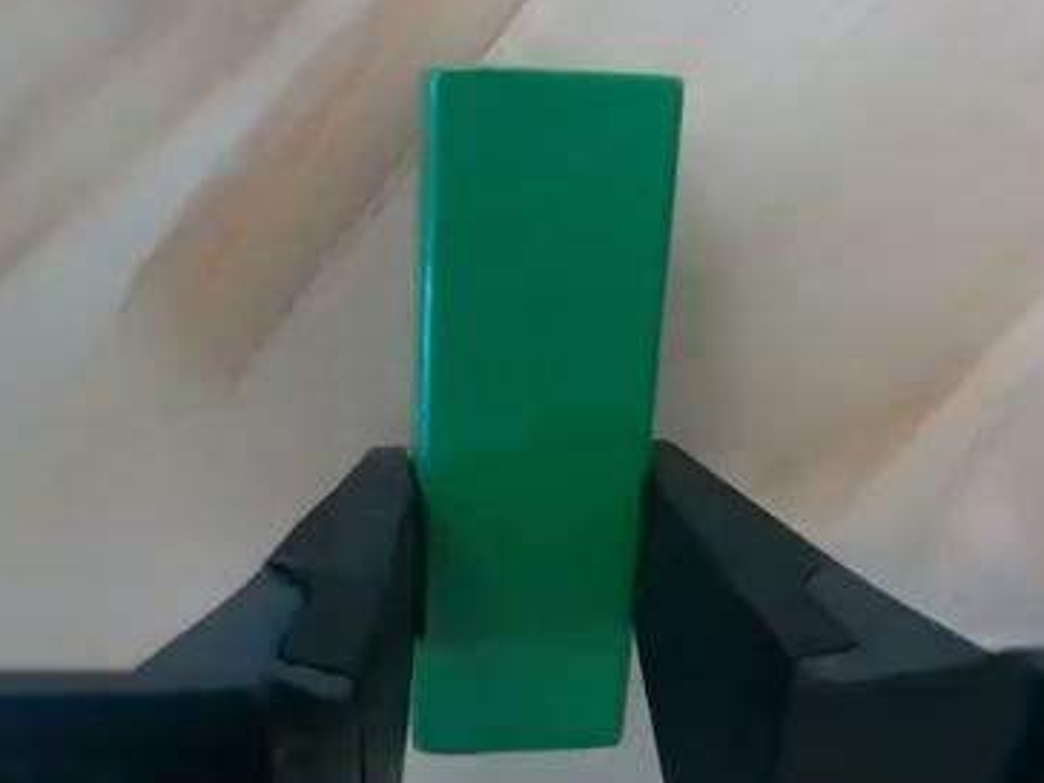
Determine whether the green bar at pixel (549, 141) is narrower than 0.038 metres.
Yes
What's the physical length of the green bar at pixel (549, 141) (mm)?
68 millimetres.
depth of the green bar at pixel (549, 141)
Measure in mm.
Approximately 86 millimetres.
